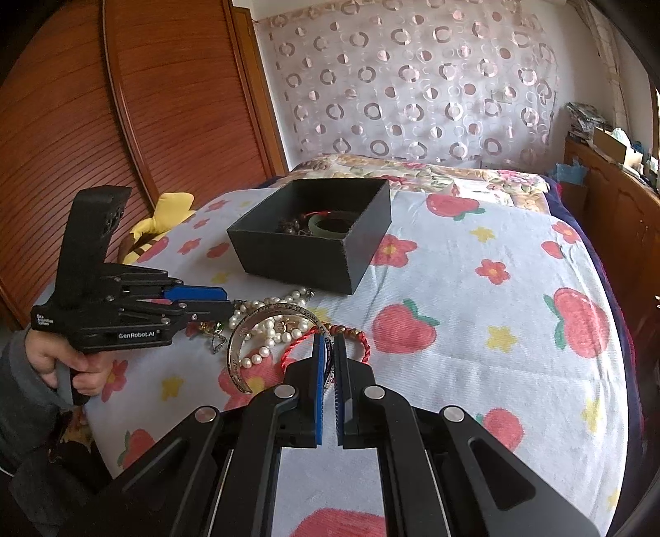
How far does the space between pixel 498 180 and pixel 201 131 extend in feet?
4.454

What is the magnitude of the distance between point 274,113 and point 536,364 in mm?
2488

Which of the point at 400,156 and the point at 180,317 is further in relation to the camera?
the point at 400,156

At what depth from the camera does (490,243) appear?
0.231 m

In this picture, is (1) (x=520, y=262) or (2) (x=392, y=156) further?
(2) (x=392, y=156)

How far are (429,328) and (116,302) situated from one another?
229 millimetres

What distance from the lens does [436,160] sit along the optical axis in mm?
1730

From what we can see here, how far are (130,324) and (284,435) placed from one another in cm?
12.7

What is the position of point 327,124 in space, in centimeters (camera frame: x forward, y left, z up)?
(188.4, 0.9, 130.7)

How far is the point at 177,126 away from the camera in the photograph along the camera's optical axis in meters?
0.754

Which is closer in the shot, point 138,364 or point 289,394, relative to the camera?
point 289,394

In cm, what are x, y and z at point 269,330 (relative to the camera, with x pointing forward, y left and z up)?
(18.6, 4.5, -3.9)

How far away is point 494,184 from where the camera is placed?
0.910 meters

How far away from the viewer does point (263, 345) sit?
0.186 meters

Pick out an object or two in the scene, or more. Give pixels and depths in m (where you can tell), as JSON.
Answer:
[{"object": "wooden sliding door", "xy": [83, 124]}, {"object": "yellow soft toy", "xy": [165, 215], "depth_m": 0.636}, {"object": "strawberry-print cover", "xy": [474, 331], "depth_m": 0.163}]

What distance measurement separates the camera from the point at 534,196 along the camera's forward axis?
0.763 metres

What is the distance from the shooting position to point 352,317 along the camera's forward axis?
7.76 inches

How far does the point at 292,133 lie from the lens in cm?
204.5
